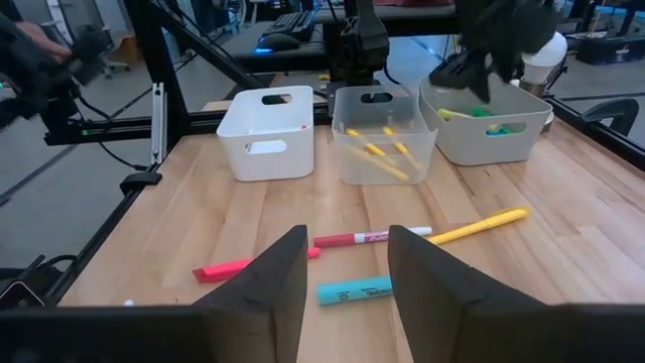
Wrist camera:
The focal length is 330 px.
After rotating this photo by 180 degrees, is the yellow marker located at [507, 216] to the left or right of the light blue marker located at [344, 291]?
left
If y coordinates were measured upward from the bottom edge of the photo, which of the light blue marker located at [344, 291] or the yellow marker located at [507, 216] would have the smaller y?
the light blue marker
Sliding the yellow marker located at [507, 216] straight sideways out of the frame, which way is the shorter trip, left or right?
right
